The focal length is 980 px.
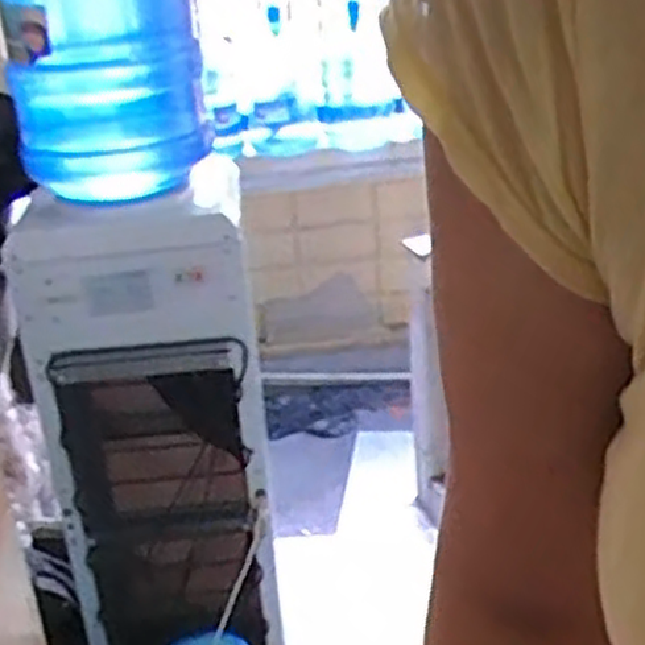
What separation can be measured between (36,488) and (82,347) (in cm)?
66.5

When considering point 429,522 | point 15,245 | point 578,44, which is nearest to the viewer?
point 578,44

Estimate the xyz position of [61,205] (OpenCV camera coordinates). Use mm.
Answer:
(-355, -160, 1316)

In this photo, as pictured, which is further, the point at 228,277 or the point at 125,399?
the point at 125,399

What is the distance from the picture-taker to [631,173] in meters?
0.24

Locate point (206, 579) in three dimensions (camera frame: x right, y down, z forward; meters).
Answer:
(-0.201, 0.444, 1.678)

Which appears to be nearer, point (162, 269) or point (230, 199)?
point (162, 269)

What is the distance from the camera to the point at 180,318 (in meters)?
1.29

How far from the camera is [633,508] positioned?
26.3 centimetres

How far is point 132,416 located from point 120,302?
356mm

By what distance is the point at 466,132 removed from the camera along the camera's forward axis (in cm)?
27.1

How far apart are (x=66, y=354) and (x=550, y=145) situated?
1114 millimetres

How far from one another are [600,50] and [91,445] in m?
1.34

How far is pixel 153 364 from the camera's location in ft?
4.31

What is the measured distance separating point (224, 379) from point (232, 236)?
205mm

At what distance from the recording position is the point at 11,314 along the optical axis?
141.1cm

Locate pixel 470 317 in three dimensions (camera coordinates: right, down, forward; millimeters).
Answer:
(50, -2, 336)

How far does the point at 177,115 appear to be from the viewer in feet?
4.08

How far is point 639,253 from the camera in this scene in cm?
24.9

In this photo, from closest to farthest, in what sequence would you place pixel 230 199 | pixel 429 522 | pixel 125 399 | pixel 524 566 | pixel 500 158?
pixel 500 158
pixel 524 566
pixel 230 199
pixel 125 399
pixel 429 522

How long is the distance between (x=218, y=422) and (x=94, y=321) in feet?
0.77

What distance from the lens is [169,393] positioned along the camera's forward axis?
4.399 feet

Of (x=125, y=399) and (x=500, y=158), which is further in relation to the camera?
(x=125, y=399)
